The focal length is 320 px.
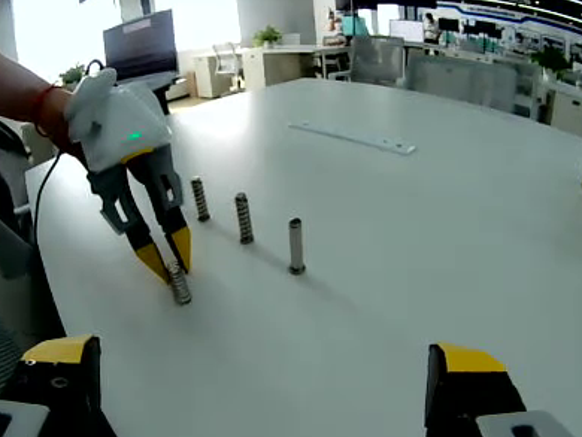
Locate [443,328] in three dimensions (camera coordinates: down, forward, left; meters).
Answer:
(0.095, 0.239, -0.132)

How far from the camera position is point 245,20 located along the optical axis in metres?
4.58

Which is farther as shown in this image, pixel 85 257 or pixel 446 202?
pixel 446 202

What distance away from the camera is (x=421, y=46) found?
7.950 ft

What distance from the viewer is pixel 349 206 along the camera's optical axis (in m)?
0.41

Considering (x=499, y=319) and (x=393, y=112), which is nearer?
(x=499, y=319)

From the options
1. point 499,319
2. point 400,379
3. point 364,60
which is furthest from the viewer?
point 364,60

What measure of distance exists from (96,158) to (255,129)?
53.2cm

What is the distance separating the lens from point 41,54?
257.5 cm

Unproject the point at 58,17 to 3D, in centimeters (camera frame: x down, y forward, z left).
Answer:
(-249.4, 253.7, 282.9)

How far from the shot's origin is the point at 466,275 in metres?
0.29

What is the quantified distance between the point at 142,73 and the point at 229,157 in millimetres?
685

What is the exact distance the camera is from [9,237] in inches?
11.86

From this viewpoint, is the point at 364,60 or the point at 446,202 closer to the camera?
the point at 446,202

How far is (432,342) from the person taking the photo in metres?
0.23

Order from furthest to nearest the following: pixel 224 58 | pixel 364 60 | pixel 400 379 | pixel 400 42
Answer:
pixel 224 58, pixel 364 60, pixel 400 42, pixel 400 379

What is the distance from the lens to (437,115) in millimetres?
767

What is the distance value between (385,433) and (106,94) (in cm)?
30.9

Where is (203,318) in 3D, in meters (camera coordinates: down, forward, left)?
(0.089, 0.263, 0.075)

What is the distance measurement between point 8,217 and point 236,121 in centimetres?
86.4

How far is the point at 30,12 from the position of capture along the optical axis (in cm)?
222.0

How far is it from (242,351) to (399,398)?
0.13 metres

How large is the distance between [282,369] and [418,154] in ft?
1.53
